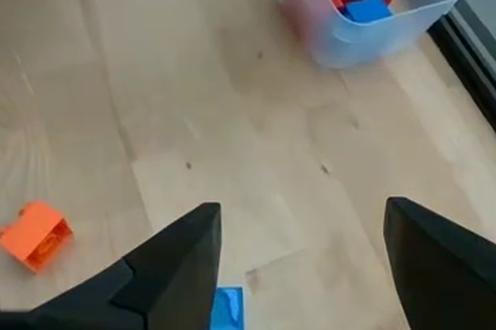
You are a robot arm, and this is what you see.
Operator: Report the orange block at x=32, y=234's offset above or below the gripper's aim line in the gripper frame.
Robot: 3.2 inches down
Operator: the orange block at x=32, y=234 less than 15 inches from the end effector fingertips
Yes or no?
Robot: yes
